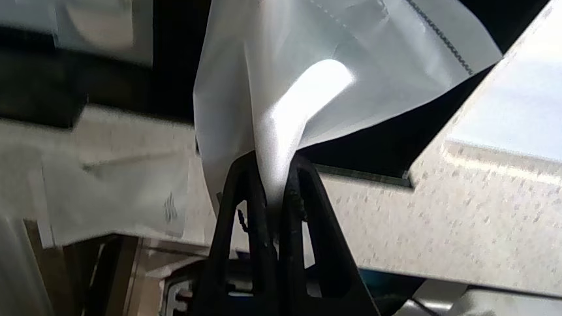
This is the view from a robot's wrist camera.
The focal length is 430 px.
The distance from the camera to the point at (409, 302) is 437 mm.
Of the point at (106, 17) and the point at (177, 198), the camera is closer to the point at (106, 17).
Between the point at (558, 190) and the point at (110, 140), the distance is 270 mm.
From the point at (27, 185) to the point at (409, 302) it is 368 mm.
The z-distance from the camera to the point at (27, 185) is 242 mm.
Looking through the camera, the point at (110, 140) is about 220 mm away.
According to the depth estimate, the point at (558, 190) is 280 mm from the camera.
